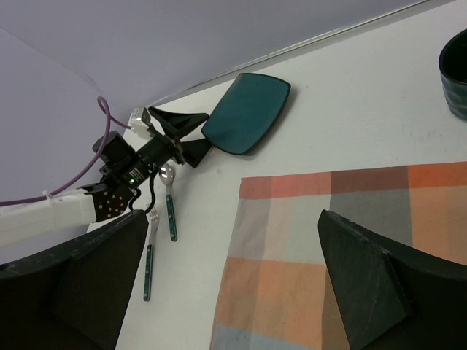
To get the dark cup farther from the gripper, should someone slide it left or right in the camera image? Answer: right
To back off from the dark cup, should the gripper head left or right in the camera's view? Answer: left
